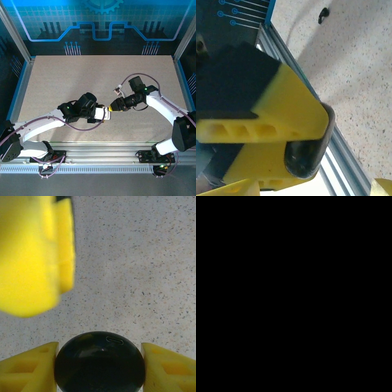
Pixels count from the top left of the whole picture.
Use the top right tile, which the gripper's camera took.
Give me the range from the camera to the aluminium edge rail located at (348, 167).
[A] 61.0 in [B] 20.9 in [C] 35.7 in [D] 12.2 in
D
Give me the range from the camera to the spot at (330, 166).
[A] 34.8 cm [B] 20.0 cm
A
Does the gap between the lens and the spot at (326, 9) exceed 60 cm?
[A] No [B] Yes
A
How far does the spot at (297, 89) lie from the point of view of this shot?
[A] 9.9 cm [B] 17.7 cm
A
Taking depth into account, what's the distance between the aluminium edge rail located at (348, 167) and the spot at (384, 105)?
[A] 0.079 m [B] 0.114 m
B
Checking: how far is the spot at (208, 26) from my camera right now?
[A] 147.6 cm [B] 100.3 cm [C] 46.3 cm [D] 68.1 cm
D
